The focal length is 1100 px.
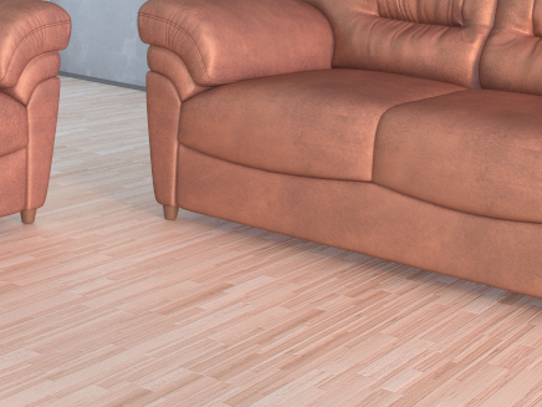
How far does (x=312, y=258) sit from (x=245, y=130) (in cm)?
40

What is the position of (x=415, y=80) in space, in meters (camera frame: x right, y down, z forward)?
(0.43, -0.37, 3.27)

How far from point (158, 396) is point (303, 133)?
101 cm

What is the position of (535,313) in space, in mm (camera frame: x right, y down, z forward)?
(653, 271, 2696)

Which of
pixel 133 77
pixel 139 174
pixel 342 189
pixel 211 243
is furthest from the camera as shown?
pixel 133 77

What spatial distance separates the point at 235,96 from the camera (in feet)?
10.0

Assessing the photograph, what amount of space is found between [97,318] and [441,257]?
87 centimetres

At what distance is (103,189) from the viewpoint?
360 centimetres

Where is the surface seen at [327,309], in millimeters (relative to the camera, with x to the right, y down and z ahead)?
(136, 252, 2640)

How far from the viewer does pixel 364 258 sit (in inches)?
120

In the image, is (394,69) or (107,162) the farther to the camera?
(107,162)

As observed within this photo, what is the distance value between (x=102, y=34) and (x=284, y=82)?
2738 millimetres

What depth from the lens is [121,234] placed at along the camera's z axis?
10.3 ft

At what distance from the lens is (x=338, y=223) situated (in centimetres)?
293

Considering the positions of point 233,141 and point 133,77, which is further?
point 133,77

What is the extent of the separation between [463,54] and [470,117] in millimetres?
610

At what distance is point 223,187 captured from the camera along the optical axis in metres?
3.13

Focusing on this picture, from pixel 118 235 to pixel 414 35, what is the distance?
1094mm

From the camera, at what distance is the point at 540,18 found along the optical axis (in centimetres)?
322

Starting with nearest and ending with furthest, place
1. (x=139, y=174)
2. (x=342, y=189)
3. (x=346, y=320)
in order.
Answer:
(x=346, y=320) < (x=342, y=189) < (x=139, y=174)

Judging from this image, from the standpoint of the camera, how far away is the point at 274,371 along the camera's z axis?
89.3 inches

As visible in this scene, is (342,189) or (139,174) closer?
(342,189)

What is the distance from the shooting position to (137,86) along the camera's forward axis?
5.54 metres
